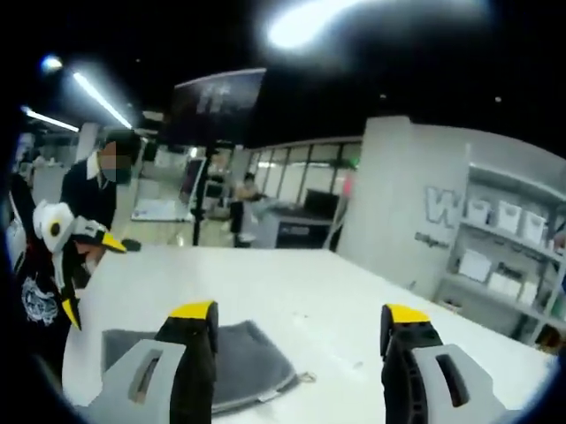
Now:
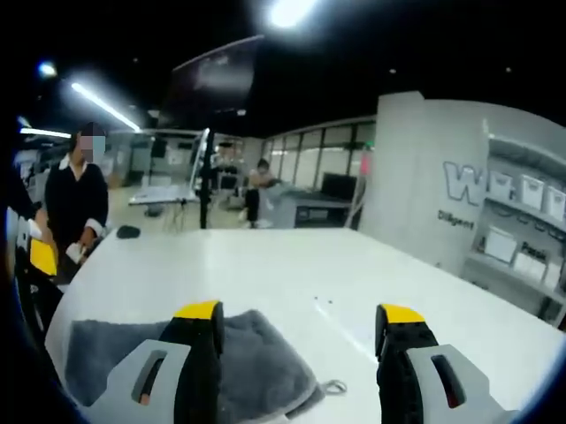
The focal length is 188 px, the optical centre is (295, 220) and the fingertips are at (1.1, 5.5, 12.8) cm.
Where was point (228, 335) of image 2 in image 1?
[226, 337]
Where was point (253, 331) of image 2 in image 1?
[249, 336]
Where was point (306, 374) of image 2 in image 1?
[288, 366]
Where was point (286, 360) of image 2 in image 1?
[275, 356]
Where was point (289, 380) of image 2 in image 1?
[277, 369]
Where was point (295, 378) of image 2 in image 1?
[282, 368]
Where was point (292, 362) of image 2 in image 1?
[279, 358]
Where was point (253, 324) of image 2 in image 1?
[248, 331]
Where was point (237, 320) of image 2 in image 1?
[236, 328]
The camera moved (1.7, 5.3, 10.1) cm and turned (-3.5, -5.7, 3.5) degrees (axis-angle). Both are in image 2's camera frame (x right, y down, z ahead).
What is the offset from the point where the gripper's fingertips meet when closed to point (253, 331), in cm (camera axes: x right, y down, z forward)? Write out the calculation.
Same point in image 1: (249, 336)
Lens distortion: too large to triangulate
Depth ≈ 23.8 cm
Right of the camera ≈ -6.2 cm
Down from the camera ≈ 16.5 cm
From the fingertips = (right, down, depth) - fingertips = (-6.2, 16.5, 23.8) - (1.1, 5.5, 12.8) = (-7.3, 11.0, 11.0) cm
Would the fingertips close on that exact spot? no
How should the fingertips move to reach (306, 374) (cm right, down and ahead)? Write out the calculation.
Same point in image 1: (288, 366)
Lens distortion: too large to triangulate
Depth ≈ 17.1 cm
Right of the camera ≈ 1.4 cm
Down from the camera ≈ 18.7 cm
From the fingertips = (right, down, depth) - fingertips = (1.4, 18.7, 17.1) - (1.1, 5.5, 12.8) = (0.3, 13.2, 4.3) cm
Would the fingertips close on that exact spot? no
